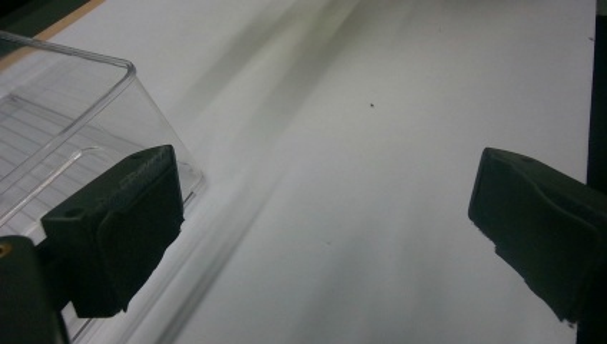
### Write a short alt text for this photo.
Open gripper above a white tabletop

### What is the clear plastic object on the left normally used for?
Holding or storing things

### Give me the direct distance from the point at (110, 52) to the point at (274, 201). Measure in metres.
0.266 meters

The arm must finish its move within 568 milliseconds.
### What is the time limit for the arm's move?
The time limit is 568 milliseconds.

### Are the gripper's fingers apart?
Yes, they are apart.

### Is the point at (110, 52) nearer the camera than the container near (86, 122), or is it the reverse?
The container near (86, 122)

